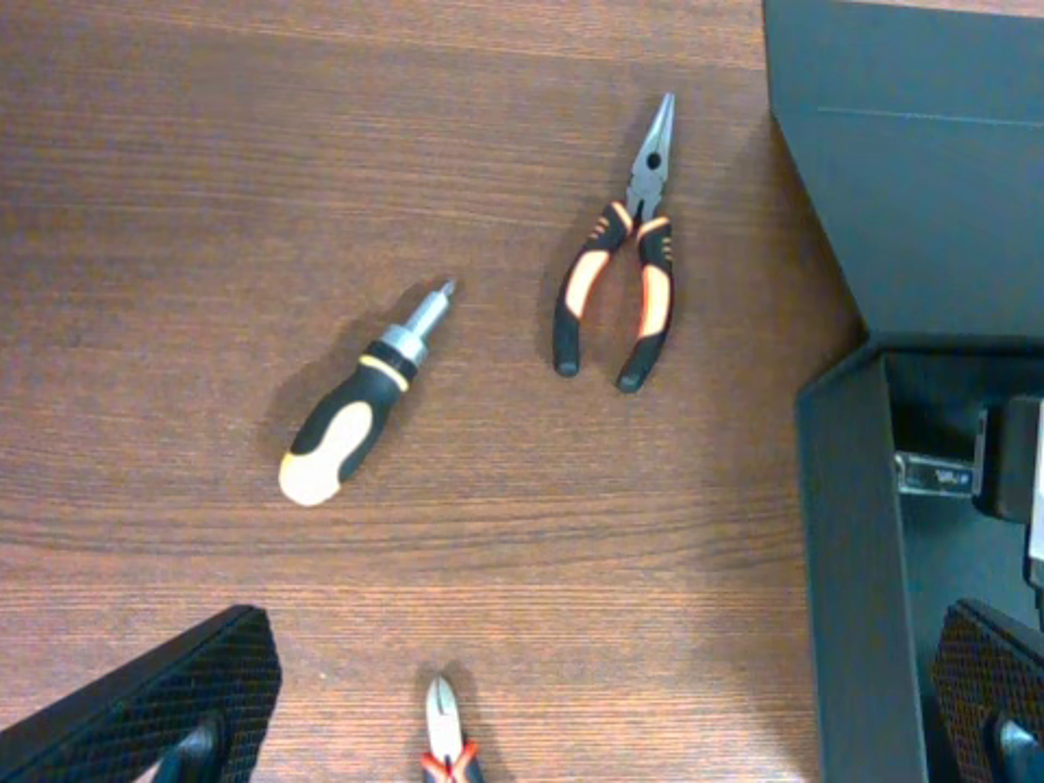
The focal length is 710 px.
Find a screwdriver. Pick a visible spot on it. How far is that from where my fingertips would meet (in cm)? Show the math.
Where the fingertips would meet: at (602, 642), depth: about 9.5 cm
Screwdriver: at (336, 438), depth: about 29.0 cm
Forward = object depth - fingertip depth = 29.0 - 9.5 = 19.5 cm
Right of the fingertips: about -11.2 cm
Down from the fingertips: about -1.5 cm
Total distance = sqrt(forward^2 + right^2 + down^2) = sqrt(19.5^2 + (-11.2)^2 + (-1.5)^2) = 22.5 cm
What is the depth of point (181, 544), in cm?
30.1
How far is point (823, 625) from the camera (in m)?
0.312
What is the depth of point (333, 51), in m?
0.369
